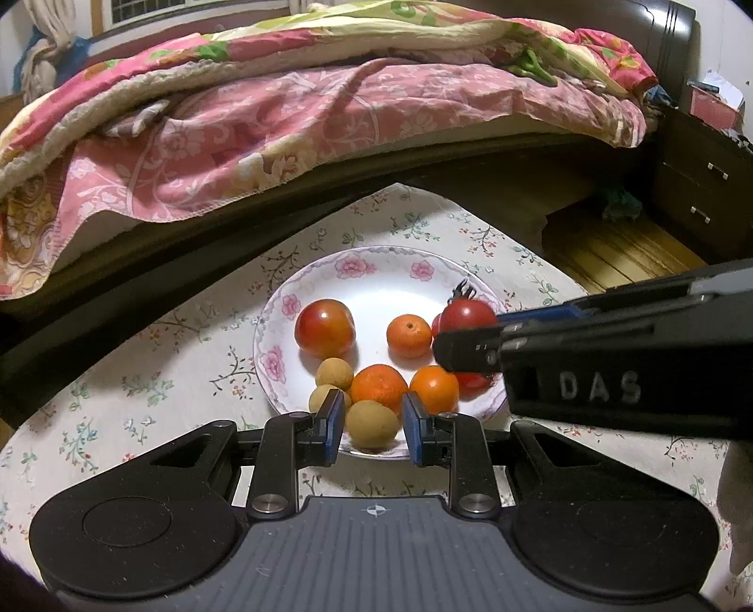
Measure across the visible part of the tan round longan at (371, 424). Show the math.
True size ≈ 2.8 cm
Opposite edges: (360, 450), (381, 404)
Size in pixels = sqrt((381 - 360)^2 + (450 - 404)^2) = 51 px
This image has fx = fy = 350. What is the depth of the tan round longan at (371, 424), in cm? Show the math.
Depth = focal length * true size / size in pixels = 350 * 2.8 / 51 = 19.2 cm
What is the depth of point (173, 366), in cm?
24.9
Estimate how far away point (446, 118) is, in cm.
34.3
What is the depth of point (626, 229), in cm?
93.4
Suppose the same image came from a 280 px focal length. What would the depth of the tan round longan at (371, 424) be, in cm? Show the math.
Depth = focal length * true size / size in pixels = 280 * 2.8 / 51 = 15.4 cm
